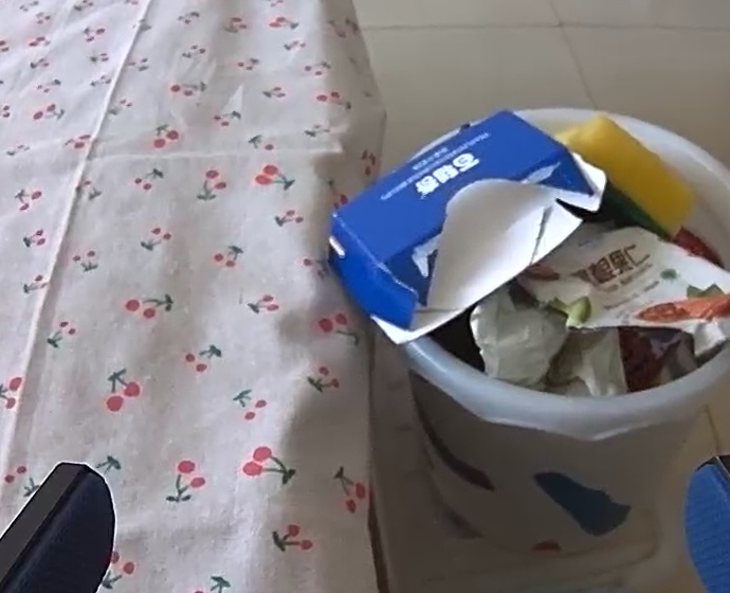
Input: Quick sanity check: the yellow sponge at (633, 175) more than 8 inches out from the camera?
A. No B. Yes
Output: B. Yes
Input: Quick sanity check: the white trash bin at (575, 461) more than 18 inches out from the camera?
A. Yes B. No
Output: B. No
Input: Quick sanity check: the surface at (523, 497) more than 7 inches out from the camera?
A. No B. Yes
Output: B. Yes
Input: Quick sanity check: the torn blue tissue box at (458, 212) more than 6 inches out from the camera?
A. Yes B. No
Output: A. Yes
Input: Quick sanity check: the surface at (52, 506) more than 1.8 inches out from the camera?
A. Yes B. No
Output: A. Yes
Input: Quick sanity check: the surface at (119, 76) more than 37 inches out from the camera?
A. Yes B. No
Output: B. No
